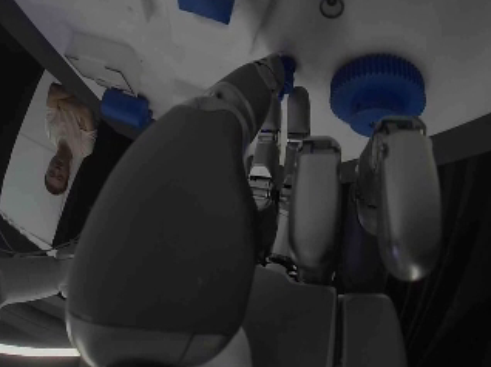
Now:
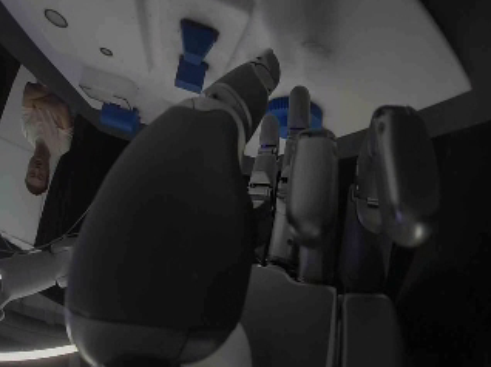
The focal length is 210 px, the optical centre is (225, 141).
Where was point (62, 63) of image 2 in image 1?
[53, 34]
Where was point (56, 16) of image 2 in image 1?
out of view
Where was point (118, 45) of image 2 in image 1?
out of view
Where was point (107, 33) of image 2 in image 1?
out of view
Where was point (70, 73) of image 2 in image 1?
[63, 47]
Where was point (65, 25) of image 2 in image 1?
out of view
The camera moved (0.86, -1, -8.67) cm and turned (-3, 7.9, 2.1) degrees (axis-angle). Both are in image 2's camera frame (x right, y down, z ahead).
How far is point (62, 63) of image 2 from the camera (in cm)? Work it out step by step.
Same point in image 1: (53, 34)
Lens distortion: too large to triangulate
Depth by eye ≈ 22.2 cm
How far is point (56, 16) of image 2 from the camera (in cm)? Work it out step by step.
Same point in image 1: out of view, so can't triangulate
Depth by eye ≈ 12.5 cm
